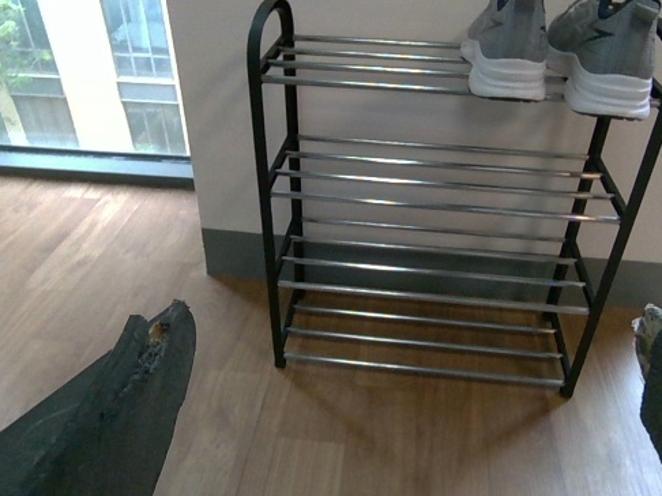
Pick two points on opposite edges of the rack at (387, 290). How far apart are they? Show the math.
Physical span ≈ 48.1 cm
Edge pixels: (257, 188), (638, 209)
Span in pixels = √((638 − 257)² + (209 − 188)²) = 382 px
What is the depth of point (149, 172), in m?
1.384
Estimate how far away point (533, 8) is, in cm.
55.4
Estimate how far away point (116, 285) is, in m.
1.059
